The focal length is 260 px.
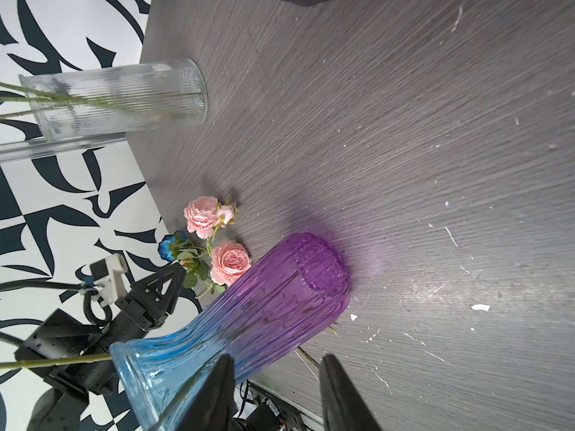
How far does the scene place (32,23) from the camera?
15.98 inches

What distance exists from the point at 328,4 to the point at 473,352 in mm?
297

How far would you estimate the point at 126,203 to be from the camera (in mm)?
767

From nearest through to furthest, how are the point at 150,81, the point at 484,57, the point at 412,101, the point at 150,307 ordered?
the point at 484,57 → the point at 412,101 → the point at 150,81 → the point at 150,307

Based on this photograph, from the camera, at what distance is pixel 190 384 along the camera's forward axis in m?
0.189

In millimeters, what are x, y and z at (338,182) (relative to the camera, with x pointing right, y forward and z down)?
(51, 268, -31)

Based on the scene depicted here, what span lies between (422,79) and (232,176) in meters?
0.289

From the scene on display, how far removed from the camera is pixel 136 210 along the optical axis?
0.779m

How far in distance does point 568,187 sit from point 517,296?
0.077 meters

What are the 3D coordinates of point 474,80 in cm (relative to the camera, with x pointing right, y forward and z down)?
(11.6, 16.9, -7.9)

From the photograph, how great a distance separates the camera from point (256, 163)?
1.168 ft

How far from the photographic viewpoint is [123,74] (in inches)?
13.00

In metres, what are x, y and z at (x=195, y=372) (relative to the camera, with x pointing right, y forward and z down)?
(-0.070, 0.197, 0.112)

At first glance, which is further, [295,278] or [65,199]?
[65,199]

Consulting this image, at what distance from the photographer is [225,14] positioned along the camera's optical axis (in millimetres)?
306

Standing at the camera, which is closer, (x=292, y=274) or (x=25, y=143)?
(x=292, y=274)

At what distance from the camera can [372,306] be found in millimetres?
288

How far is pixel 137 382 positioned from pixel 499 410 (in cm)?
28.7

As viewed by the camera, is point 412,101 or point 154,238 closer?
point 412,101

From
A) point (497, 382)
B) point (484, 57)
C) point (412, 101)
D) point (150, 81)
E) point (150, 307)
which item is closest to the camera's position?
point (484, 57)

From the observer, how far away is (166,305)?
1.381 feet

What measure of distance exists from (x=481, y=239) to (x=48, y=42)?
68.1 centimetres

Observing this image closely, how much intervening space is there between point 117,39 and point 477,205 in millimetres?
639
